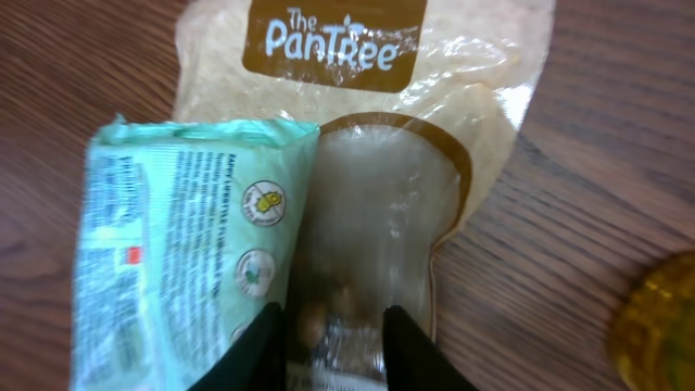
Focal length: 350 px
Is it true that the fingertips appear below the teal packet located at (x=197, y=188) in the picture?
yes
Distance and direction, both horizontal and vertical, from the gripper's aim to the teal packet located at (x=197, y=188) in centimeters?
left by 4.2 centimetres, up by 3.0 centimetres
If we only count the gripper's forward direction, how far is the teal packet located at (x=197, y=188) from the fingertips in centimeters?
around 2.1 centimetres
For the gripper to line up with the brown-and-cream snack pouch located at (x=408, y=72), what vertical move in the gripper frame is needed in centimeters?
up by 5.8 centimetres
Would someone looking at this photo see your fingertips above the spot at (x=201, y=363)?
yes
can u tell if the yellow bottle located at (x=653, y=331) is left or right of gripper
right
